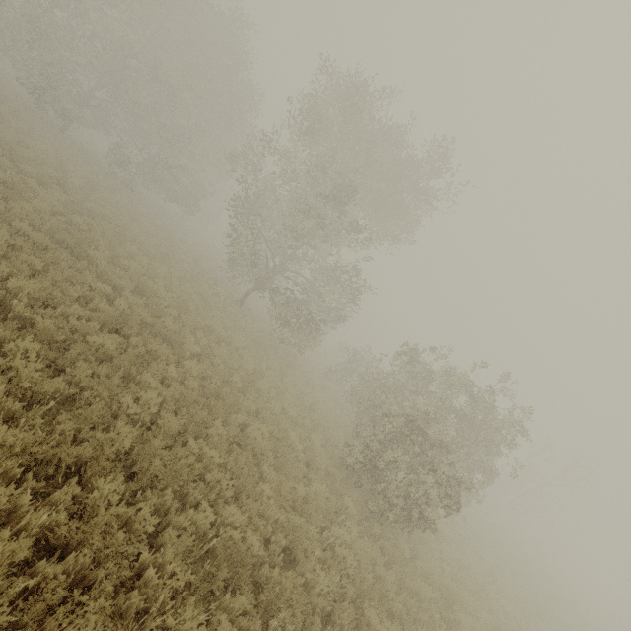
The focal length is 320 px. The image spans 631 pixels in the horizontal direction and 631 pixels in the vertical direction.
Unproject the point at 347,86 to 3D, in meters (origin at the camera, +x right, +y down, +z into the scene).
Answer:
(1.76, -12.62, 17.38)

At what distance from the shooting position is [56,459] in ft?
14.0

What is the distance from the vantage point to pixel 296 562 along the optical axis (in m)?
6.36

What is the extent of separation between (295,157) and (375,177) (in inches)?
204

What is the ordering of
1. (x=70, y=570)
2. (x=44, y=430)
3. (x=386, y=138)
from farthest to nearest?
1. (x=386, y=138)
2. (x=44, y=430)
3. (x=70, y=570)

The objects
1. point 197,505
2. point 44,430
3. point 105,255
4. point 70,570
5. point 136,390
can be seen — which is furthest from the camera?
point 105,255

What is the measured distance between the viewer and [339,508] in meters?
8.81

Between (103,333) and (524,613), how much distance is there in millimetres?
20069

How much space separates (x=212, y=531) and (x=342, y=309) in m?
17.0

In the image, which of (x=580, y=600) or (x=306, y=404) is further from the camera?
(x=580, y=600)

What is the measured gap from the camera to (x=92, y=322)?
25.0 feet

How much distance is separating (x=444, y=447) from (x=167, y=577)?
384 inches

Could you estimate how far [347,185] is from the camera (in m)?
15.9

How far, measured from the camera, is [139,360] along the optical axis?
23.6 feet

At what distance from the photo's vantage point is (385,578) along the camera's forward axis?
7.60 m

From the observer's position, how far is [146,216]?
982 inches

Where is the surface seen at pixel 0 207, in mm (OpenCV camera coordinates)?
(-8736, -2994, 8750)

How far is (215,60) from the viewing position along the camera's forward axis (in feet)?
85.2

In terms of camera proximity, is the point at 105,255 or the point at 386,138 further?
the point at 386,138

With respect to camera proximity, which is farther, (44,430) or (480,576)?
(480,576)

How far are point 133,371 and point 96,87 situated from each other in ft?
99.5

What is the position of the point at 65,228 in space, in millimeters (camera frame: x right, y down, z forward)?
(-8145, -2843, 10281)
